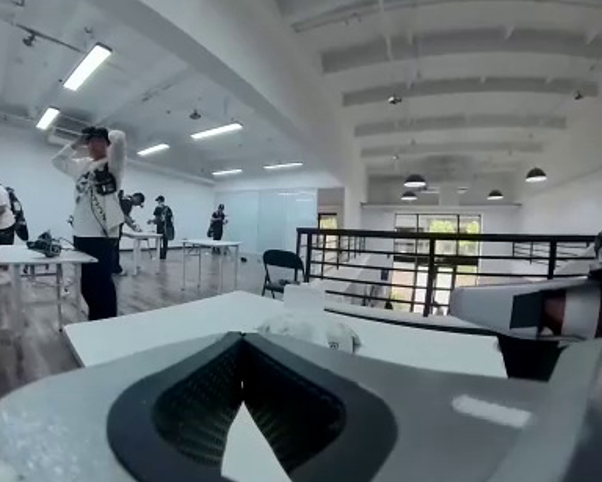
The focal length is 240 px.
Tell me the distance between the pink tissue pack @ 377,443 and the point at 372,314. This photo doesn't show any pink tissue pack.
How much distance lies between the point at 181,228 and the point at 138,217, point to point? 1.07 m.
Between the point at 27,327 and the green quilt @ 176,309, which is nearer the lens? I can't answer that: there isn't a green quilt in the photo.
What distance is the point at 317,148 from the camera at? 3.16 m.
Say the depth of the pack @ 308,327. 0.40 m.
